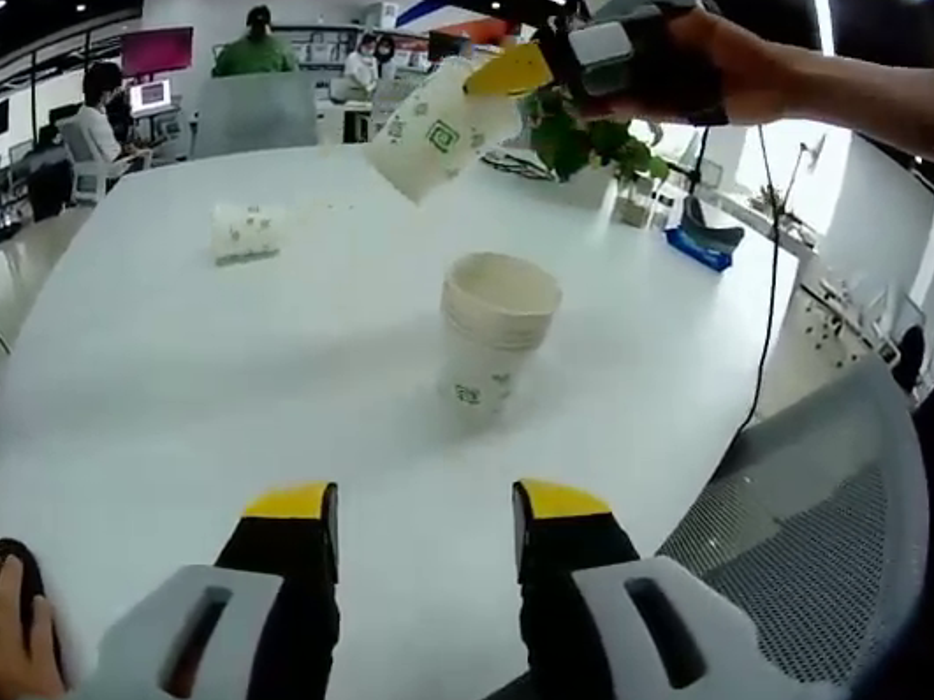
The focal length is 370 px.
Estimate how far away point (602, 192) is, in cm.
81.2
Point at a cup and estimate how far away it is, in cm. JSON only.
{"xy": [503, 284], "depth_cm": 24.9}
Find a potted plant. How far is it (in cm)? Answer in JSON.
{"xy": [569, 143], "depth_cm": 72.3}
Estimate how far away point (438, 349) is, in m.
0.328
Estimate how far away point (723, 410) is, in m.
0.284
